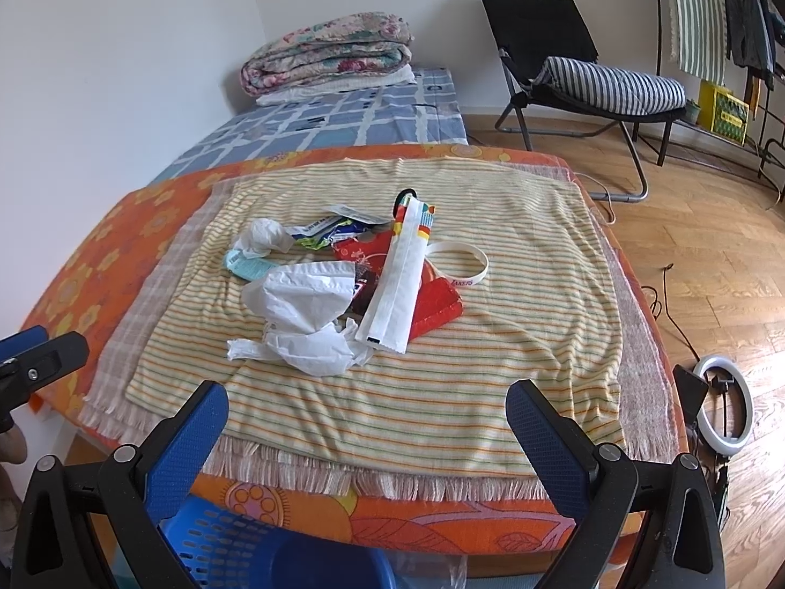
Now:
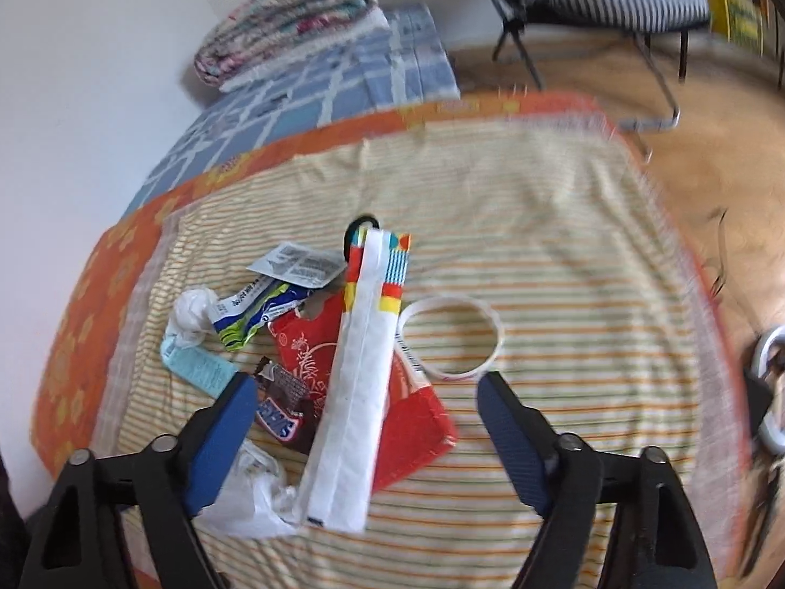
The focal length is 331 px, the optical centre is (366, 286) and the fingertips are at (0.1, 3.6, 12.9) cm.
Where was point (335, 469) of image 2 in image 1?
[389, 308]
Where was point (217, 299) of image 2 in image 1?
[284, 230]
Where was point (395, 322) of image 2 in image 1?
[426, 245]
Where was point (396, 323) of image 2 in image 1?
[426, 245]
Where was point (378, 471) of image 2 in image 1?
[415, 317]
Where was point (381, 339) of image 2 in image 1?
[418, 249]
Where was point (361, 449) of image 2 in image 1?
[407, 299]
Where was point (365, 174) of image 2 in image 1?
[400, 178]
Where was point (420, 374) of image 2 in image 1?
[439, 273]
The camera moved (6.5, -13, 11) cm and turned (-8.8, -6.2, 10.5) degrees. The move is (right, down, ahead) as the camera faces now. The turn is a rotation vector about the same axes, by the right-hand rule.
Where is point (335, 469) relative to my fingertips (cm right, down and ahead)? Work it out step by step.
Match in image 1: (389, 308)
Lens distortion: too large to triangulate
Depth ≈ 16.1 cm
Right of the camera ≈ -1.7 cm
Down from the camera ≈ 10.0 cm
From the fingertips = (right, down, depth) - fingertips = (-1.7, 10.0, 16.1) - (0.1, 3.6, 12.9) = (-1.8, 6.4, 3.2) cm
Between the fingers? no
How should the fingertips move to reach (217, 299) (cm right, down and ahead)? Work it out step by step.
Match in image 1: (284, 230)
Lens distortion: small
Corrected for the turn = (284, 230) rotated by (8.8, 6.2, -10.5) degrees = (305, 191)
Shift in y = 191 - 299 = -108 px
Pixels from centre = 191 - 286 = -95 px
Depth = (focal length × move down - pixels from centre × move ahead) / shift = (331 × (-13) - (-95) × 11) / (-108) = (-4303 - (-1045)) / (-108) = -3258 / (-108) = 30.2 cm
Right of the camera ≈ -14.7 cm
Down from the camera ≈ 1.3 cm
From the fingertips = (right, down, depth) - fingertips = (-14.7, 1.3, 30.2) - (0.1, 3.6, 12.9) = (-14.8, -2.3, 17.3) cm
Between the fingers? no
